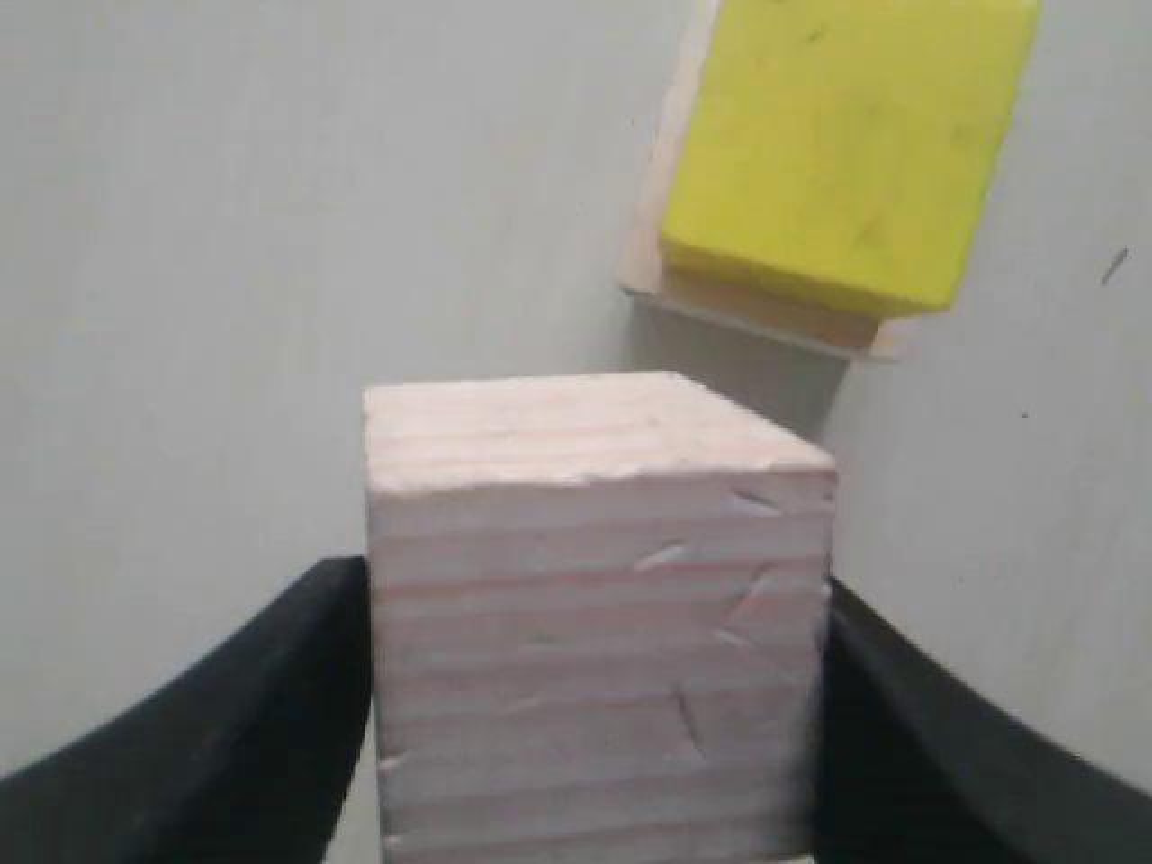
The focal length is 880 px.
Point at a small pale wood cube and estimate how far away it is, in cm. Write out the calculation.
Position in the image: (602, 544)
Endpoints: (375, 619), (821, 619)
Span in pixels = 821 − 375 = 446 px
True span ≈ 4.8 cm
Depth = focal length × true span ÷ span in pixels = 880 × 4.8 ÷ 446 = 9.5 cm
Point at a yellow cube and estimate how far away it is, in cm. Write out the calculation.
Position in the image: (850, 121)
Endpoints: (699, 92), (992, 170)
Span in pixels = √((992 − 699)² + (170 − 92)²) = 303 px
True span ≈ 5.8 cm
Depth = focal length × true span ÷ span in pixels = 880 × 5.8 ÷ 303 = 16.8 cm
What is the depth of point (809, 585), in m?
0.096
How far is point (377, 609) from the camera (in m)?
0.086
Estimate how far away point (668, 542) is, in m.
0.091
